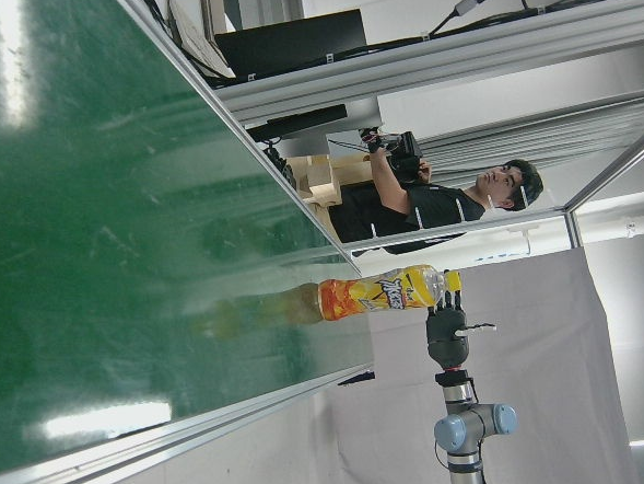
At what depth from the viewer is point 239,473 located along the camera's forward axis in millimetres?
875

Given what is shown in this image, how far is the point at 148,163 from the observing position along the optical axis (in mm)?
299

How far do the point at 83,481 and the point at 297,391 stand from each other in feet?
1.233

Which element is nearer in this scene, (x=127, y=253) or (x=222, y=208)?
(x=127, y=253)

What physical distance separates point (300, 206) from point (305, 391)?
0.290m

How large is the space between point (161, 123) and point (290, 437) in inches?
40.18

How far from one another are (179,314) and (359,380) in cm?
121.3

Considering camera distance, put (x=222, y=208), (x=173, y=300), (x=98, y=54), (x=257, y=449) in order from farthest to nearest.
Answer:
(x=257, y=449), (x=222, y=208), (x=173, y=300), (x=98, y=54)

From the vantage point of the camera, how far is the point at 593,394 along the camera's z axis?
5.209 ft

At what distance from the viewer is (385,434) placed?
1683 mm

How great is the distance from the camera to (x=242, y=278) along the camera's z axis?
43.4 cm

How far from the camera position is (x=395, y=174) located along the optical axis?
2.276m

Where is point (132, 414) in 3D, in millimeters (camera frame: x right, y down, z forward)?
(-91, 82, 242)

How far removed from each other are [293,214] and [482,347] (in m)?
1.190

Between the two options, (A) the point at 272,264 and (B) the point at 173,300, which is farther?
(A) the point at 272,264

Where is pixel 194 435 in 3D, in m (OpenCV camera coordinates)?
(-0.075, 0.114, 0.297)

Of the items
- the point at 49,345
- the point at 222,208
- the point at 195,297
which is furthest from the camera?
the point at 222,208

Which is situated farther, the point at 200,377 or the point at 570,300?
the point at 570,300

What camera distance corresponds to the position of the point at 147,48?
329mm

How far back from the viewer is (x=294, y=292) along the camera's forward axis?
24.79 inches

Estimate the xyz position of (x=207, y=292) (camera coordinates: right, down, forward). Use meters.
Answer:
(-0.080, 0.035, 0.352)

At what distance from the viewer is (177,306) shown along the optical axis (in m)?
0.305

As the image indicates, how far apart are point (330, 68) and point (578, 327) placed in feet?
4.470
